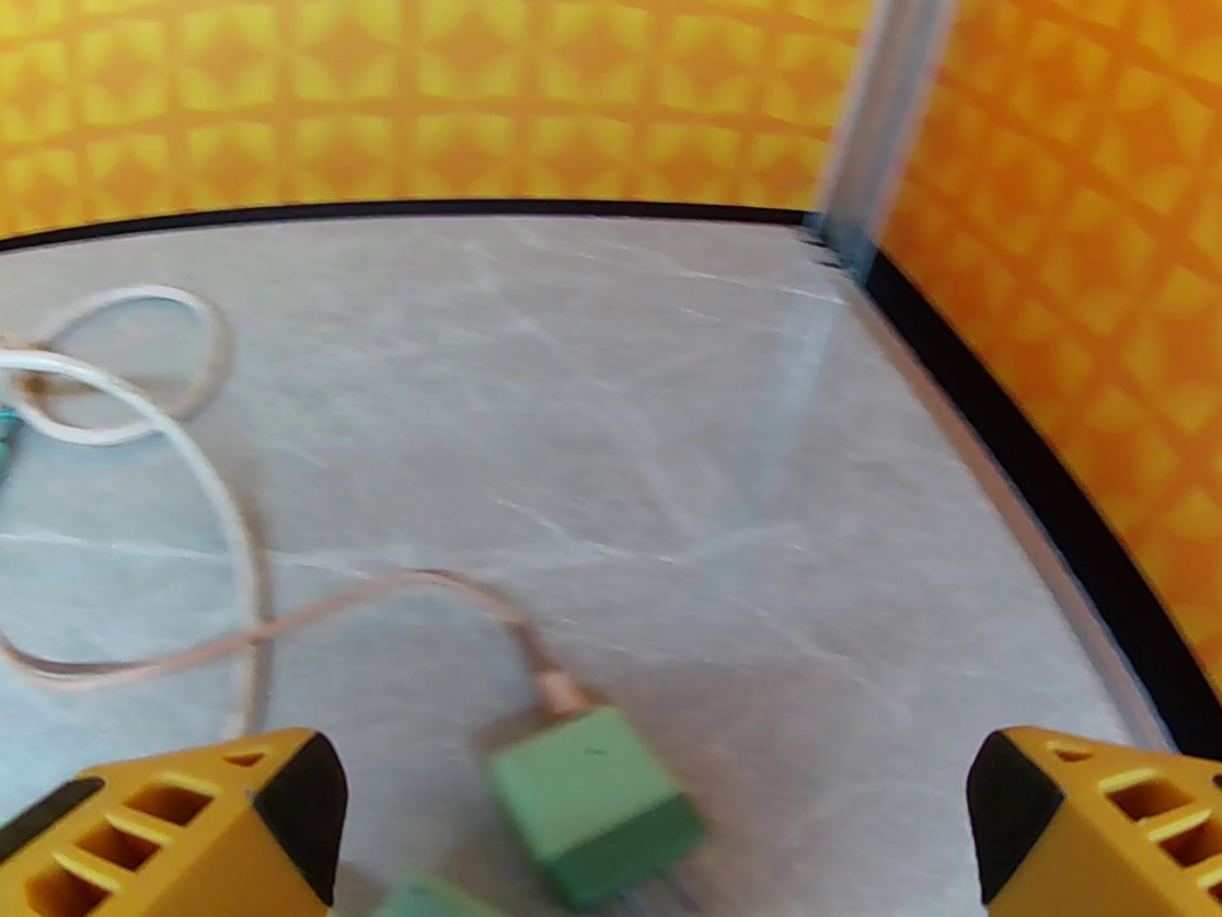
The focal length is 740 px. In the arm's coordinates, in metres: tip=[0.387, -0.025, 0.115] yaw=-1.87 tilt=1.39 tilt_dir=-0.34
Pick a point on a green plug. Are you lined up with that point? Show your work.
Green plug: at (601, 813)
Where the gripper would land if it went straight down: (580, 893)
Error right in the picture ≈ 0.004 m
Error up in the picture ≈ 0.021 m
Picture right, in the arm's axes = (cos(yaw), sin(yaw)) = (cos(-1.87), sin(-1.87)) = (-0.295, -0.956)
Picture up, in the arm's axes = (-sin(yaw), cos(yaw)) = (0.956, -0.295)
Move = error right × picture right + error up × picture up = 0.004 × (-0.295, -0.956) + 0.021 × (0.956, -0.295) = (0.019, -0.010) m
Goal = tip + move = (0.387, -0.025) + (0.019, -0.010) = (0.406, -0.035) m
Length of the move = √(0.019² + (-0.010)²) = 0.021 m
Lined up (within 0.02 m)? 0.021 ≥ 0.02, so no
